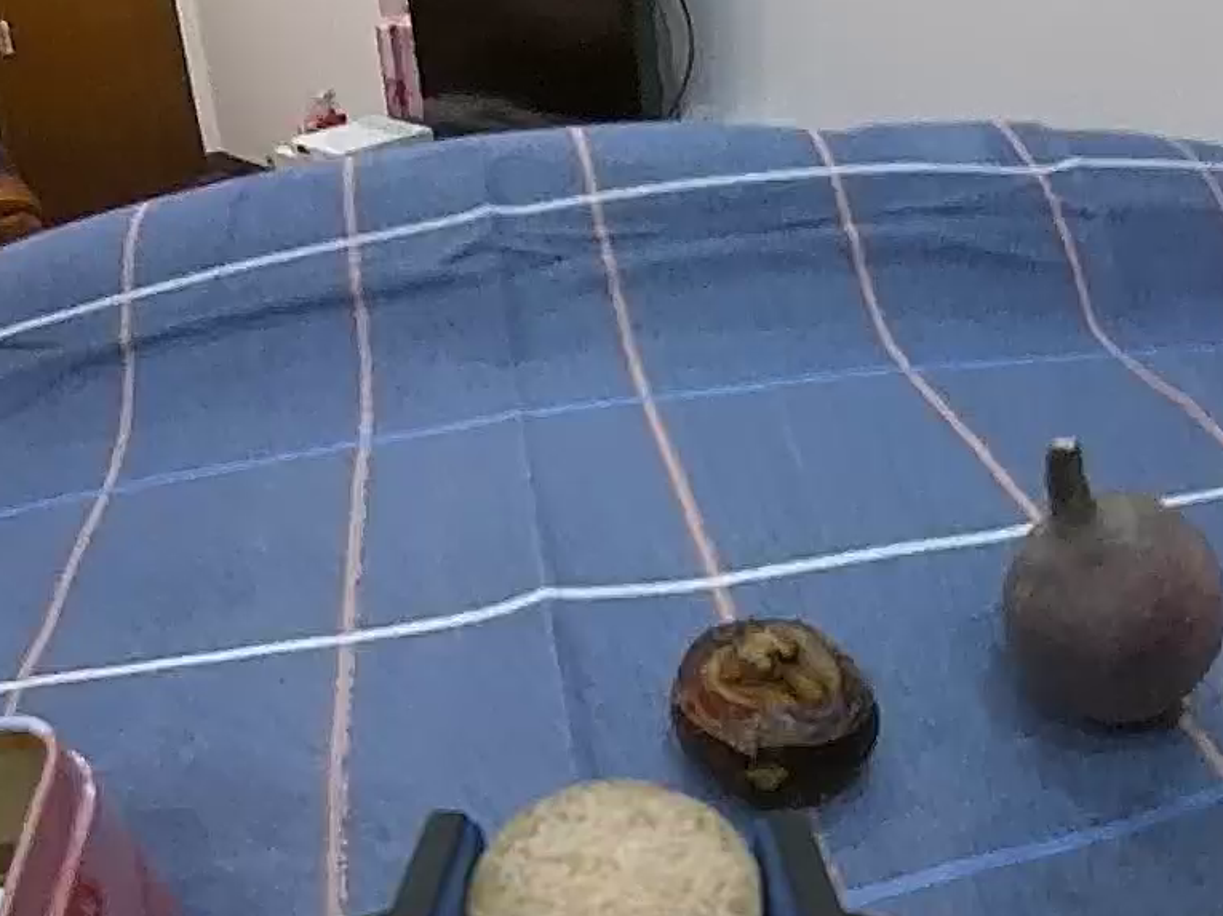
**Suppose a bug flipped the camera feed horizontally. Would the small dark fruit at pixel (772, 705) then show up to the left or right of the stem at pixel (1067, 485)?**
right

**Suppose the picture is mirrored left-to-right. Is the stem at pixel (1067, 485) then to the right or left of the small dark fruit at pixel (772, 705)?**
left

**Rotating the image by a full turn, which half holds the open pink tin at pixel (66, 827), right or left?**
left

